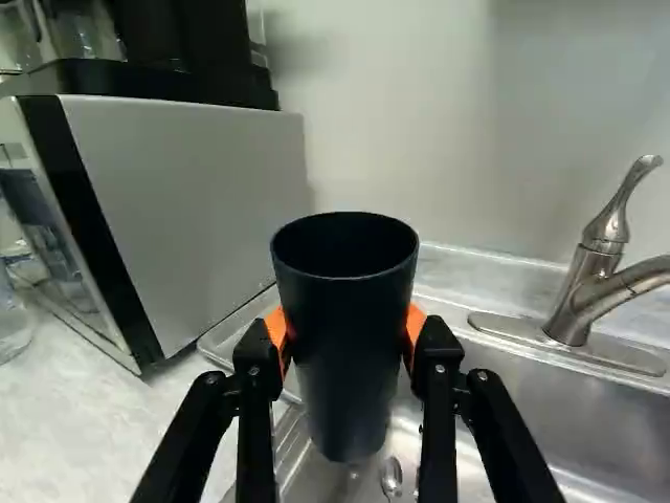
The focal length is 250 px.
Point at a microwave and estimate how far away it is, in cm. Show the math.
Pixel: (150, 204)
Edge pixels: (155, 100), (155, 363)
Span in the image = 363 - 100 = 263 px
Real span: about 29.6 cm
Depth = focal length * real span / span in the image = 250 * 29.6 / 263 = 28.1 cm
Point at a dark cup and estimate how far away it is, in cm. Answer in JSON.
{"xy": [345, 266], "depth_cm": 17.3}
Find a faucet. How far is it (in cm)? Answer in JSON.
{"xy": [592, 290], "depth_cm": 31.7}
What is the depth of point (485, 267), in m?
0.469
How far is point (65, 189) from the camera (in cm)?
20.5
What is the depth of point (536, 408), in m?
0.376
